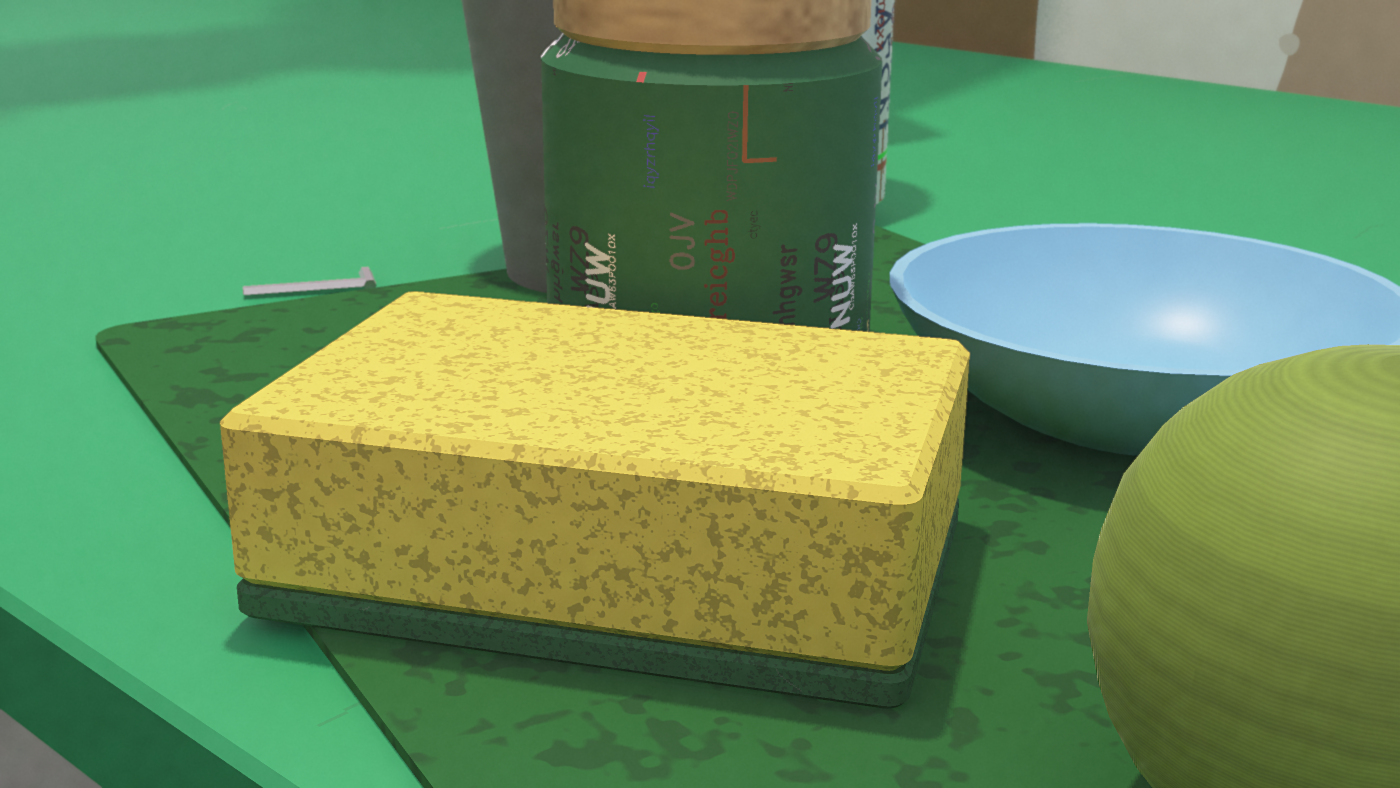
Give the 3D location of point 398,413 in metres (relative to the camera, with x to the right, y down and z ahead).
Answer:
(-0.049, 0.003, 0.263)

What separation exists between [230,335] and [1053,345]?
0.206m

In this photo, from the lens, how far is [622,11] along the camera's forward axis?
309mm

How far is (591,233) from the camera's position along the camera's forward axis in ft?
1.070

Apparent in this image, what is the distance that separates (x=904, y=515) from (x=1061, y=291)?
0.183 meters

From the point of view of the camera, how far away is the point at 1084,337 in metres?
0.398

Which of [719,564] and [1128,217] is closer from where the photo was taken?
[719,564]

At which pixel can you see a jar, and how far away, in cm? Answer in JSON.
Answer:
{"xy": [713, 159], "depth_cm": 31.1}

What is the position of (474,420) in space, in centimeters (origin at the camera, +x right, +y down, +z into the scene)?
(-3.6, 0.4, 26.0)

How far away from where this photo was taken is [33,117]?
69.3 centimetres

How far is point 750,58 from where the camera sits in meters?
0.310

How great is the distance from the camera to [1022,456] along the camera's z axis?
344mm

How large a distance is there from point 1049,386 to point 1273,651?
14.4 centimetres

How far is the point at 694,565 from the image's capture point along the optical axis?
0.248 meters

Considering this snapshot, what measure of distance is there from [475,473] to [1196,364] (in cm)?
20.6

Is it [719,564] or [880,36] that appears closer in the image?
[719,564]

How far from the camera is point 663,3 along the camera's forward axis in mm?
305

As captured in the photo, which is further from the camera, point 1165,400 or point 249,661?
point 1165,400

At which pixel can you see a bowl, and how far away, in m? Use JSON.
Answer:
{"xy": [1128, 318], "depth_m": 0.401}
